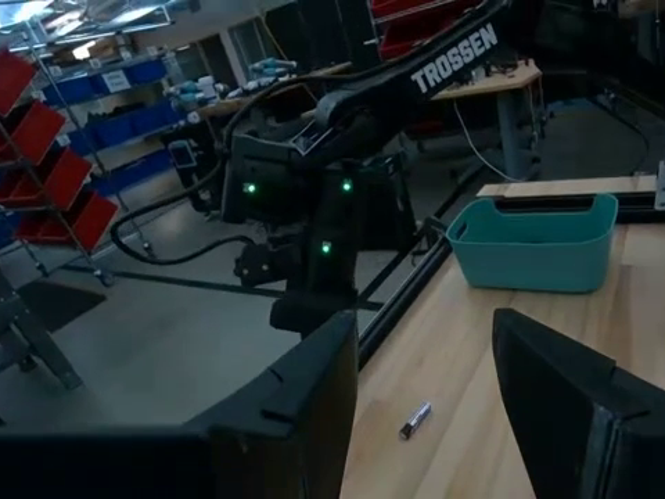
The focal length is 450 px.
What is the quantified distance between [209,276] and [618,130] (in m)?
3.185

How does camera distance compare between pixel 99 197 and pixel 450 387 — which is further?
pixel 99 197

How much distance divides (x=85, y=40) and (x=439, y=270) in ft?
17.324

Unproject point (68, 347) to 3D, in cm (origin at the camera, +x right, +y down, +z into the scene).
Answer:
(-157.0, 58.7, 283.5)

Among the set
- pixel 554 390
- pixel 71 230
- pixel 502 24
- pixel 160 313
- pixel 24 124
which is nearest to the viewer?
pixel 554 390

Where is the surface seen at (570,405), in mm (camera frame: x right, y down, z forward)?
(37, 24, 66)

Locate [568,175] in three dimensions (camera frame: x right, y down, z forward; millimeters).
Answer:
(1536, -483, 2771)

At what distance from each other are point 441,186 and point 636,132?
4.918ft

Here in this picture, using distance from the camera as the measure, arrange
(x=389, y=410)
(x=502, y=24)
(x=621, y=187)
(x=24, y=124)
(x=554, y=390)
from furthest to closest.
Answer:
(x=24, y=124) → (x=621, y=187) → (x=389, y=410) → (x=502, y=24) → (x=554, y=390)

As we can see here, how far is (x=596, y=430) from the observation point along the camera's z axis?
0.059 m

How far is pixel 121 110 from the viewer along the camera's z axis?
492.2 centimetres

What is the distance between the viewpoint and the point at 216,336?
7.866ft

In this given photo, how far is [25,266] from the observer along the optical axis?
173.14 inches

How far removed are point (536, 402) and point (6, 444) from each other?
0.249 feet

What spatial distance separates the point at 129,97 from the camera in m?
4.981

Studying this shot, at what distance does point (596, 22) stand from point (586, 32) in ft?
0.042

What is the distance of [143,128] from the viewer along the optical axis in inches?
192.39

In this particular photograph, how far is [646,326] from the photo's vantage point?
17.23 inches

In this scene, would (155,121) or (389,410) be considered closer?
(389,410)

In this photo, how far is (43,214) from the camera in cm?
363.6

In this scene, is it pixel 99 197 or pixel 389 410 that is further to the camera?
pixel 99 197

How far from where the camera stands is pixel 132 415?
6.622 ft

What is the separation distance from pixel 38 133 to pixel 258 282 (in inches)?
137.15
